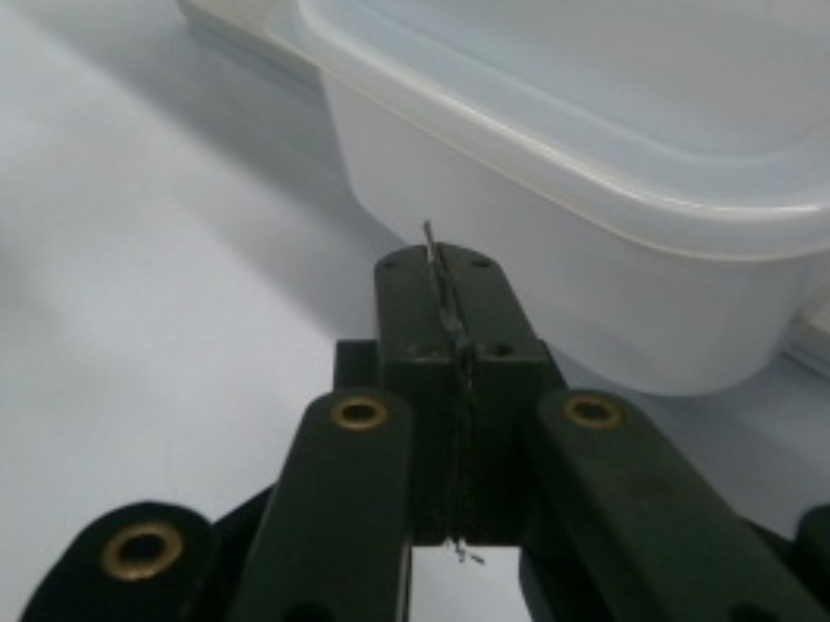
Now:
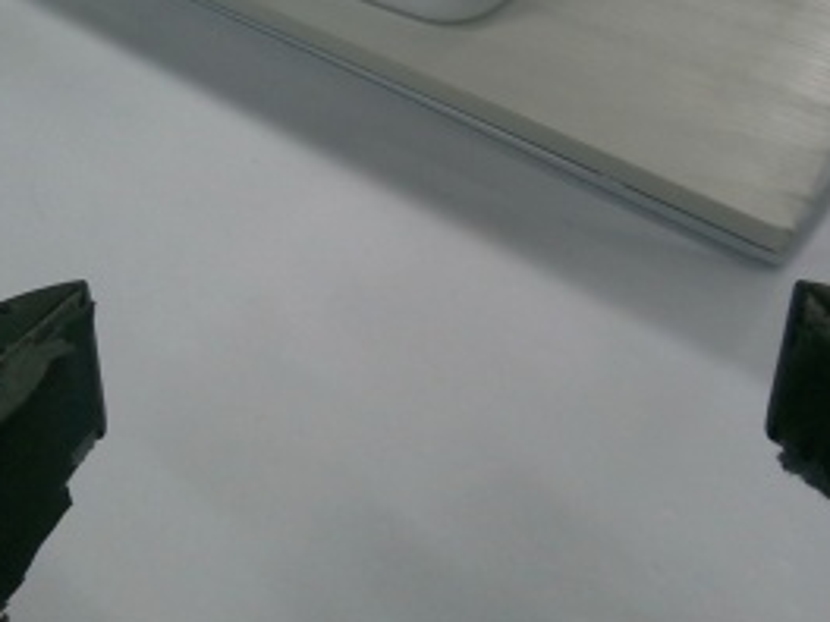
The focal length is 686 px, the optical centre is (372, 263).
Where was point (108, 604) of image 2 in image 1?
out of view
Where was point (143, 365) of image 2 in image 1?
out of view
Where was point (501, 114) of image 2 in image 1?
out of view
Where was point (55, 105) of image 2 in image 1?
[203, 295]
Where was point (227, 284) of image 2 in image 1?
out of view
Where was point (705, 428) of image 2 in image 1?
out of view
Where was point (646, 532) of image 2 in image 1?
out of view
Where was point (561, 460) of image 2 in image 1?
out of view
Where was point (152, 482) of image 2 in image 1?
out of view
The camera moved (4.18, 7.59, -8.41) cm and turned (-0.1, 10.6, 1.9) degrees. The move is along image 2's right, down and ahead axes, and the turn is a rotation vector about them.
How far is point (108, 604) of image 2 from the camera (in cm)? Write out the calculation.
Match in image 1: out of view, so can't triangulate
Estimated depth ~ 15.9 cm
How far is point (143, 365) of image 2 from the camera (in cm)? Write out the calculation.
Match in image 1: out of view, so can't triangulate
Estimated depth ~ 19.9 cm
